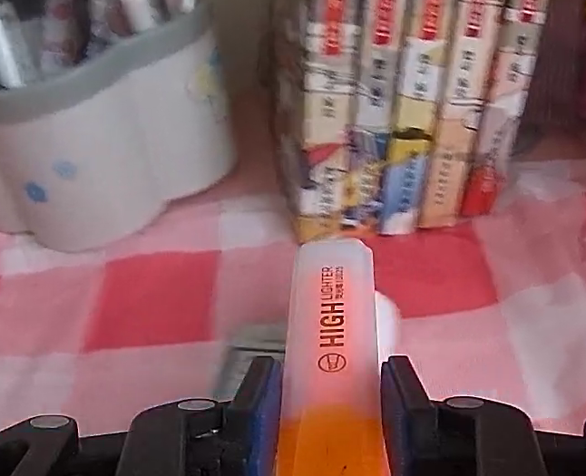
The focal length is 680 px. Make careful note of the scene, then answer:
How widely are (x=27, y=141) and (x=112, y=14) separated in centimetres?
6.4

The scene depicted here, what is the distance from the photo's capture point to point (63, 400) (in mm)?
245

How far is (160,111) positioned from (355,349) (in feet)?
0.62

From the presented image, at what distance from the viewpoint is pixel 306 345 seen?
144 mm

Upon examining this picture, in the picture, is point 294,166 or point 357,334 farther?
point 294,166

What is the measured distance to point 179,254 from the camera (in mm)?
301

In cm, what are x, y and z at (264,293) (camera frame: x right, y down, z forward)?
(-1.2, 2.2, 27.5)

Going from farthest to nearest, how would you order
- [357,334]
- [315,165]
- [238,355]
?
[315,165], [238,355], [357,334]

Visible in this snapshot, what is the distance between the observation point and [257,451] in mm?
100

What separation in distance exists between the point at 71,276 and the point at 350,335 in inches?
7.60

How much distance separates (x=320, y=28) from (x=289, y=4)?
0.196ft

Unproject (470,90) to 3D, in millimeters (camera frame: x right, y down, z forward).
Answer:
(68, -57, 250)

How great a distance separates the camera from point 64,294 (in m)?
0.29

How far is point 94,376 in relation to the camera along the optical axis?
0.25 metres

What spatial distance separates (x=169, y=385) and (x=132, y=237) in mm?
93

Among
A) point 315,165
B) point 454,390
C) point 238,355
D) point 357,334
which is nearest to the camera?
point 357,334

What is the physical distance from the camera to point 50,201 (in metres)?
0.29

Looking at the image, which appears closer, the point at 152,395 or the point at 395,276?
the point at 152,395

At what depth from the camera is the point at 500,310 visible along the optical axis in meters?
0.24

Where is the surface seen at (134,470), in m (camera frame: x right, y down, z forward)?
(-0.019, 0.028, 0.077)

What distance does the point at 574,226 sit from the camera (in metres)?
0.27

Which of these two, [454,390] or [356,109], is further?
[356,109]

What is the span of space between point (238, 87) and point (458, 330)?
0.755 feet
